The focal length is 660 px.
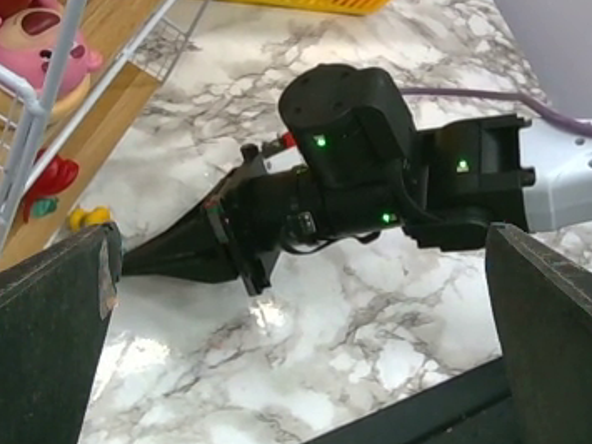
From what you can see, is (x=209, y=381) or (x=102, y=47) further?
(x=209, y=381)

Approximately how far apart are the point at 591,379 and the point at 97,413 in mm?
421

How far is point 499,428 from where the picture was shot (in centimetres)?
62.8

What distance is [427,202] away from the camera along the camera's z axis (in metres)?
0.422

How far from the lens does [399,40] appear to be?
81.5 cm

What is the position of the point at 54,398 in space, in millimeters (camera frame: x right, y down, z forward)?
(-43, 31, 121)

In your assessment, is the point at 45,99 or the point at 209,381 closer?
the point at 45,99

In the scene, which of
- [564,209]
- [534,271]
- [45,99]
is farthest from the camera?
[564,209]

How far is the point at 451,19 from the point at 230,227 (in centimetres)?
59.8

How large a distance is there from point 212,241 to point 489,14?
70.1cm

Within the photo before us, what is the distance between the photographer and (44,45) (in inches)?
8.79

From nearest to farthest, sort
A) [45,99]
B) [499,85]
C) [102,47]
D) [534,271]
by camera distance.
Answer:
[534,271] → [45,99] → [102,47] → [499,85]

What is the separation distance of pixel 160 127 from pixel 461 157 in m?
0.285

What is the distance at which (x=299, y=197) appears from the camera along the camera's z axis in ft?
1.489

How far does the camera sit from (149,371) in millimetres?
488

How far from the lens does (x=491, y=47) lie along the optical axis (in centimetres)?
92.1

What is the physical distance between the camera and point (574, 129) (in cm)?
39.8

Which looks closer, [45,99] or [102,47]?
[45,99]

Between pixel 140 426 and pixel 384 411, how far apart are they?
0.695ft

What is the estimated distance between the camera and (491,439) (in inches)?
24.31

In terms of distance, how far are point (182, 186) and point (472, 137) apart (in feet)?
0.857

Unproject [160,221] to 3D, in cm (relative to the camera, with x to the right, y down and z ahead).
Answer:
(-11.0, -0.2, 54.3)

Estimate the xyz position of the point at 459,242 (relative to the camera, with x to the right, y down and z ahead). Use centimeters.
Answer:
(10.6, 1.3, 42.0)
